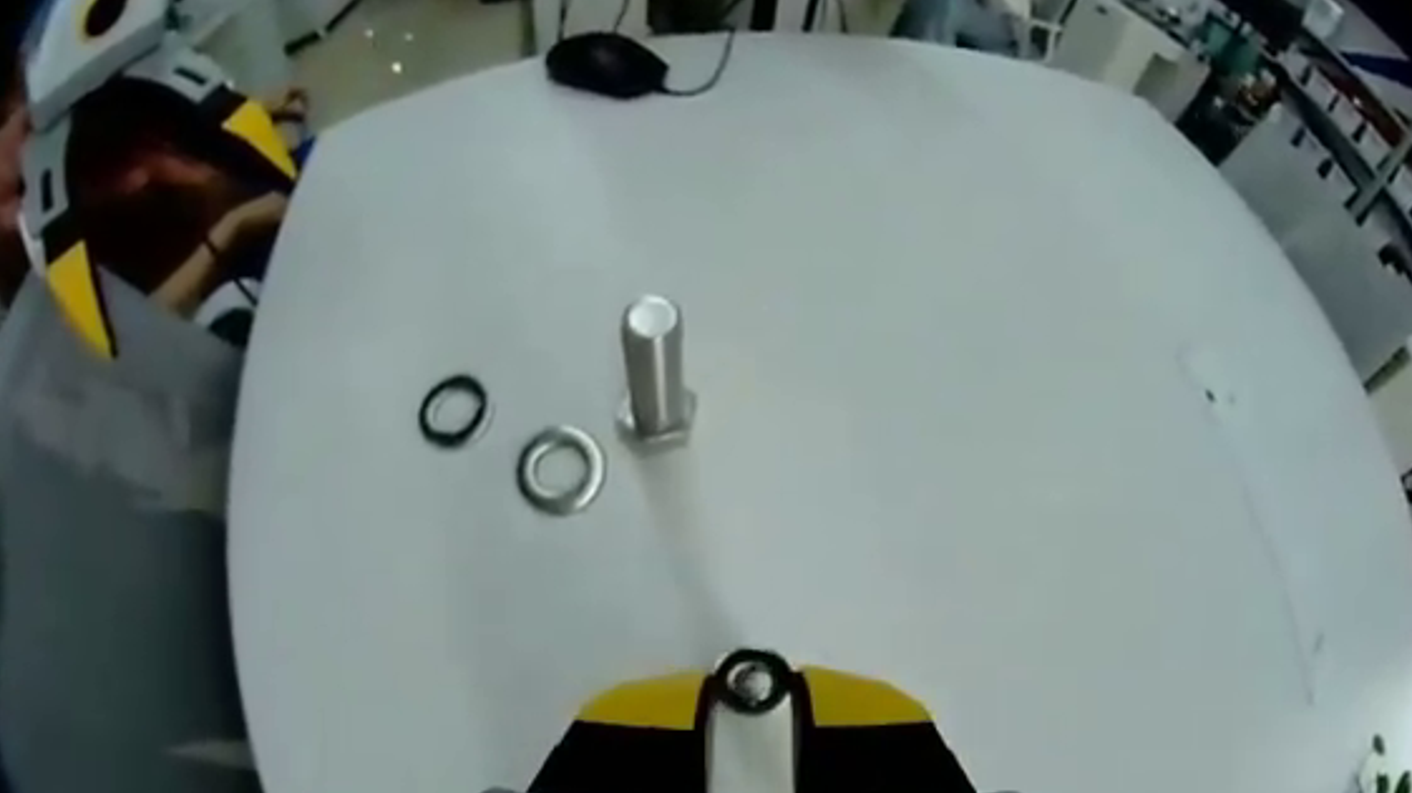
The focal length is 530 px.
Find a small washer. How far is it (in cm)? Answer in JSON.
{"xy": [560, 439], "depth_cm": 21.0}
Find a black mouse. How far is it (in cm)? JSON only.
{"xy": [610, 64], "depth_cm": 32.4}
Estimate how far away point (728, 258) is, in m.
0.26
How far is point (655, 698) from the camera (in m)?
0.09
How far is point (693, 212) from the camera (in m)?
0.28
